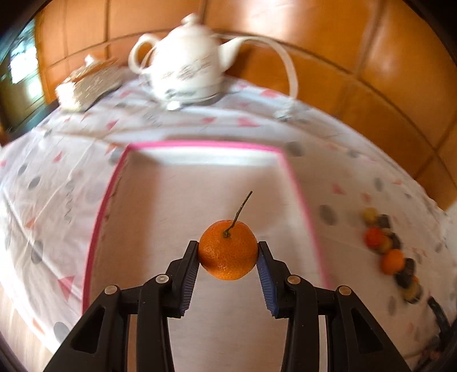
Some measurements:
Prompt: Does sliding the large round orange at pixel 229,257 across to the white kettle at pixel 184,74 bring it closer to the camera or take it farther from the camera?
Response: farther

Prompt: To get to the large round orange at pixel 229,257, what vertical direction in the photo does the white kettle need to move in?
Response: down

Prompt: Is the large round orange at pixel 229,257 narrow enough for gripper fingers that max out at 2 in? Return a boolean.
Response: true

